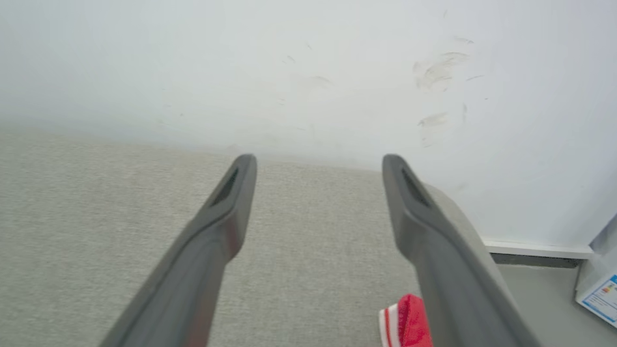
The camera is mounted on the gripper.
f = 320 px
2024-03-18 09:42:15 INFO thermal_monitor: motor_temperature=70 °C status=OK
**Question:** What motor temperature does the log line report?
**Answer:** The log line reports a motor temperature of 70 °C.

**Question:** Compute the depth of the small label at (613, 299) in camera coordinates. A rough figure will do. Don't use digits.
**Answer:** sixty-eight centimetres

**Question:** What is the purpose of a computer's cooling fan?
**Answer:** A cooling fan moves air through the computer to carry heat away from its components.

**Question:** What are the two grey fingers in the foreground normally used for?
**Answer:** They are normally used for gripping and holding objects.

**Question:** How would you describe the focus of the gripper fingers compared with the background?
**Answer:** The fingers are blurred; the background is sharper.

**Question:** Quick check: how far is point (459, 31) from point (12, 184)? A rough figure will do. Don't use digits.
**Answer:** fifty-nine centimetres

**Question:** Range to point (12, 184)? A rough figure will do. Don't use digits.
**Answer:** thirty-two centimetres

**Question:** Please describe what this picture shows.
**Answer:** The picture shows two dark grey gripper fingers above a grey fabric-like surface, with a red and white item near the bottom and a scuffed white wall behind.

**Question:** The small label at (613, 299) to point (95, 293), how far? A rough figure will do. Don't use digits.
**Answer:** ninety-six centimetres

